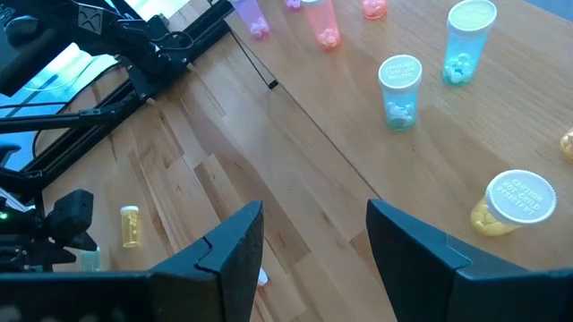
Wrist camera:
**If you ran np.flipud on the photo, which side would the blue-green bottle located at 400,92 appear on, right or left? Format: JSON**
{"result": "right"}

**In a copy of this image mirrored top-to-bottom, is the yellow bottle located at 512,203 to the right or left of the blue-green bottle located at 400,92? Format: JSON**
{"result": "right"}

